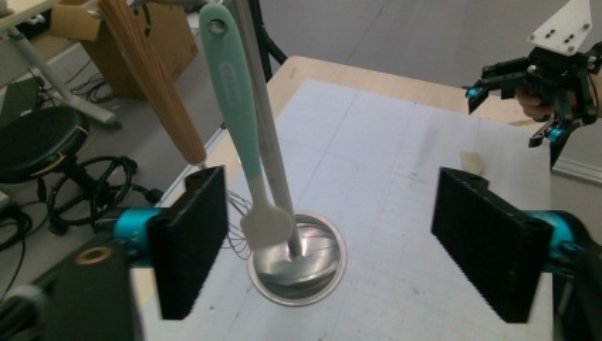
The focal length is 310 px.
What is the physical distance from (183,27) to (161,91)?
1.900 metres

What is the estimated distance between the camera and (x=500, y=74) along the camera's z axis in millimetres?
433

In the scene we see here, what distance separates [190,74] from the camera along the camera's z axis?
1.836 meters

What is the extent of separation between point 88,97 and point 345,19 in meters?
1.672

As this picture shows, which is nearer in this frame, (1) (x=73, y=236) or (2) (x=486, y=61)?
(1) (x=73, y=236)

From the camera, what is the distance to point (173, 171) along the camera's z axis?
1397mm

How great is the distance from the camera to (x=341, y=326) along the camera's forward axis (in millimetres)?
401

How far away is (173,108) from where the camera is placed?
0.181m

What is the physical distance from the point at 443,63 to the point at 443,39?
251mm

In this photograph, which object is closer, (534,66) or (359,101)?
(534,66)

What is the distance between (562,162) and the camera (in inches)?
49.06

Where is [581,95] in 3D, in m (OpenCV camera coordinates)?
(0.344, -0.091, 0.376)

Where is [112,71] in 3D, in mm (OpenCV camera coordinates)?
(-988, -517, 1604)

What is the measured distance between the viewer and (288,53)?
73.90 inches

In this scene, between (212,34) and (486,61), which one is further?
(486,61)

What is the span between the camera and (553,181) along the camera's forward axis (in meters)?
1.218

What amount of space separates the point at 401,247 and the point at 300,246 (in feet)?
0.496
